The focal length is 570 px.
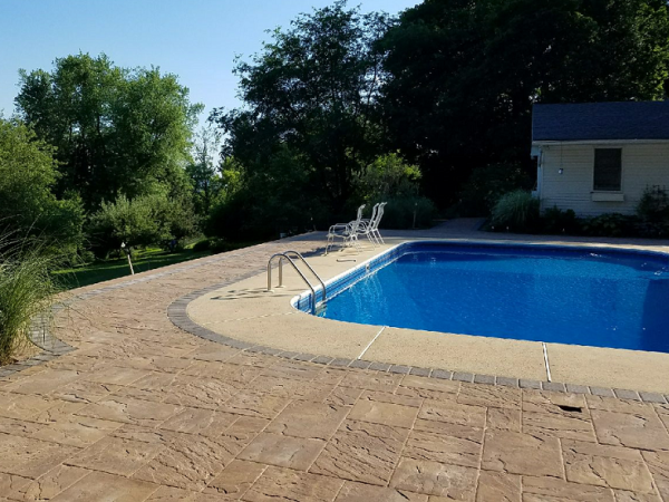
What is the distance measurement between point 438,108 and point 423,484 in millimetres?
19933

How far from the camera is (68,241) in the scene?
18500 mm

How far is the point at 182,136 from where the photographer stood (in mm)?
30094

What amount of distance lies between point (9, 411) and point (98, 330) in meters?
1.88

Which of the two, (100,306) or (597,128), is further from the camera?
(597,128)

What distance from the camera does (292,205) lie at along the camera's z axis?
18.0 meters

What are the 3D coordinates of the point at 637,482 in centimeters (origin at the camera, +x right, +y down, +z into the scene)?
(136, 104, 258)

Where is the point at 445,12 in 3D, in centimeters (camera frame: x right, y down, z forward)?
(464, -996, 2392)

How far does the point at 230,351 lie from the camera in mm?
4570

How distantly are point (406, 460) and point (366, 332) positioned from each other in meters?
2.37

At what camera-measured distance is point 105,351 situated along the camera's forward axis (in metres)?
4.57

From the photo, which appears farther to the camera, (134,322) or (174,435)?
(134,322)

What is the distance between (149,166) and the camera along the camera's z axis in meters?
29.1

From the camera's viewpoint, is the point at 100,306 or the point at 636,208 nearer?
the point at 100,306

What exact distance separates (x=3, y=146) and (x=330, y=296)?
17227mm

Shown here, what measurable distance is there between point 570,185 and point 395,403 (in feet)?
44.0

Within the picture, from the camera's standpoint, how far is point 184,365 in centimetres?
422

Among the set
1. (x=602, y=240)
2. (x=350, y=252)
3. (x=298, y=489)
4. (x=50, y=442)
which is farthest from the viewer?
(x=602, y=240)

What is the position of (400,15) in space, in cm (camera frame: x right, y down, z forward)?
(285, -1014, 2459)

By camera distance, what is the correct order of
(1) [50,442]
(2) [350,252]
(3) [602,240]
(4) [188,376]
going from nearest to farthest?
(1) [50,442], (4) [188,376], (2) [350,252], (3) [602,240]

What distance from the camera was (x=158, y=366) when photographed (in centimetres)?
419

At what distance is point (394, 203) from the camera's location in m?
16.7

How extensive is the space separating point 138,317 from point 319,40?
19.7m
